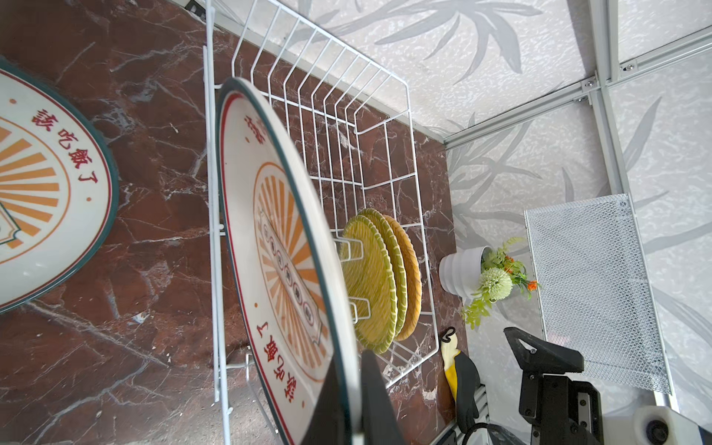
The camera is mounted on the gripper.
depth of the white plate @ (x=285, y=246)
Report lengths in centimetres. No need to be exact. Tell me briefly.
The white plate @ (x=285, y=246) sits about 14 centimeters away.
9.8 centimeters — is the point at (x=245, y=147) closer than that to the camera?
no
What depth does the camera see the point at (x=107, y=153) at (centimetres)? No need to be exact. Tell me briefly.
24 centimeters, roughly.
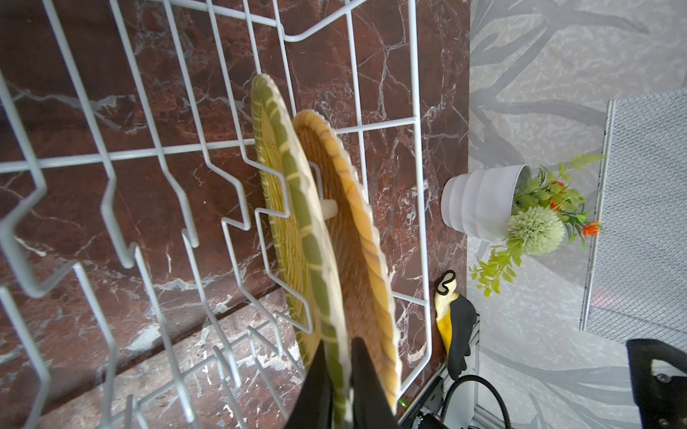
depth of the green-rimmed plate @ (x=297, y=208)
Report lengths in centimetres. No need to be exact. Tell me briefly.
The green-rimmed plate @ (x=297, y=208) sits about 7 centimeters away.
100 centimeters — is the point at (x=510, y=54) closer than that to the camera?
yes
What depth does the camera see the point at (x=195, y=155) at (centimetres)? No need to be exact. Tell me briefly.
18 centimeters, roughly.
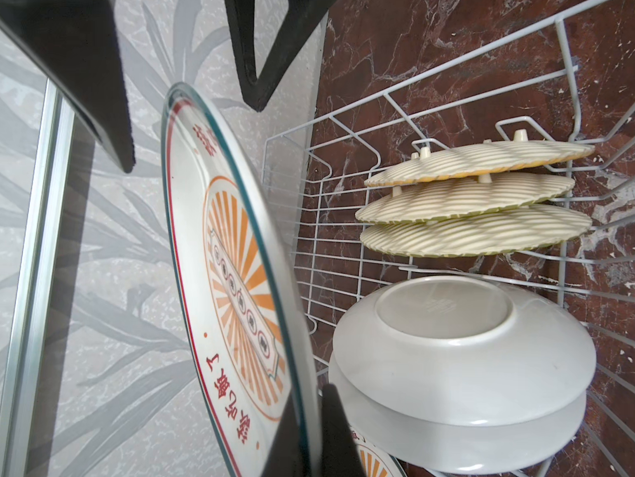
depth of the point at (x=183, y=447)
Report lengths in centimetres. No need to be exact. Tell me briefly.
The point at (x=183, y=447) sits about 50 centimeters away.
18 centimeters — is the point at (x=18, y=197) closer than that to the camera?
no
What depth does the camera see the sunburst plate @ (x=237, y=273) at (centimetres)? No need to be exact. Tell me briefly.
14 centimeters, roughly.
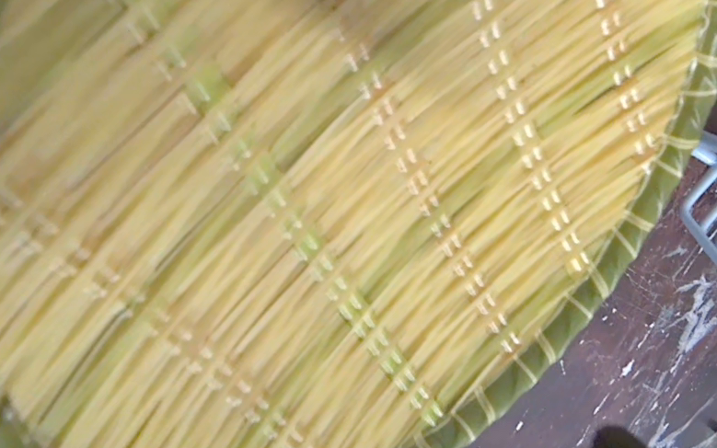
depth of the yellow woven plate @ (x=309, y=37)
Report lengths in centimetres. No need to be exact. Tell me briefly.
The yellow woven plate @ (x=309, y=37) sits about 10 centimeters away.
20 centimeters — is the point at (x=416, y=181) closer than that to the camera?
yes
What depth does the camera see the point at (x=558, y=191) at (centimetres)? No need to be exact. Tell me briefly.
16 centimeters, roughly.
